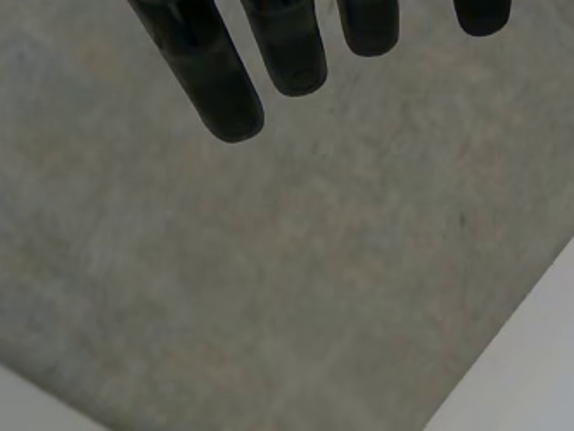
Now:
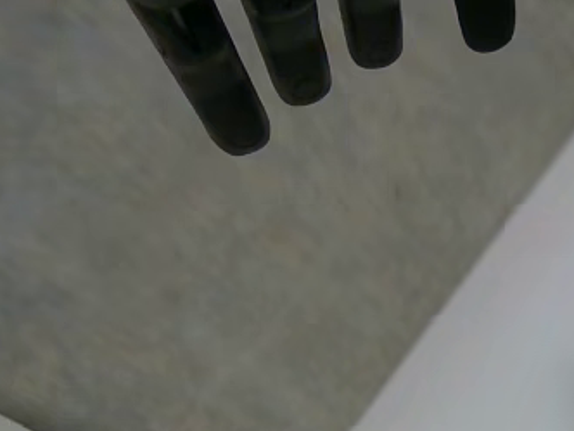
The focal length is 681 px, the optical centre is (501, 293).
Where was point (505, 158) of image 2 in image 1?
[561, 192]
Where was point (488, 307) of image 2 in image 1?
[554, 324]
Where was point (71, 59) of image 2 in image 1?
[179, 94]
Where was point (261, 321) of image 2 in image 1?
[333, 337]
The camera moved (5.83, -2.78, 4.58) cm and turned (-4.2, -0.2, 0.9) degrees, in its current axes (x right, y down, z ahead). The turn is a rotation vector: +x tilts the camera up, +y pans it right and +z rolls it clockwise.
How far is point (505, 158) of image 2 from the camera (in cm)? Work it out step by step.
Same point in image 1: (561, 192)
Lens distortion: small
Corrected for the turn = (561, 192) rotated by (4.2, 0.2, -0.9) degrees = (562, 139)
Disparity in x = 562 - 505 = 57 px
Pixels from centre = 562 - 501 = 61 px
Depth = (focal length * move right - pixels from centre * move ahead) / disparity = (681 * 5.83 - 61 * 4.58) / 57 = (3970.23 - 279.38) / 57 = 3690.85 / 57 = 64.8 cm
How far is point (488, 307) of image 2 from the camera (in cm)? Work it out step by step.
Same point in image 1: (554, 324)
Lens distortion: small
Corrected for the turn = (554, 324) rotated by (4.2, 0.2, -0.9) degrees = (556, 273)
Disparity in x = 556 - 488 = 68 px
Pixels from centre = 556 - 501 = 55 px
Depth = (focal length * move right - pixels from centre * move ahead) / disparity = (681 * 5.83 - 55 * 4.58) / 68 = (3970.23 - 251.9) / 68 = 3718.33 / 68 = 54.7 cm
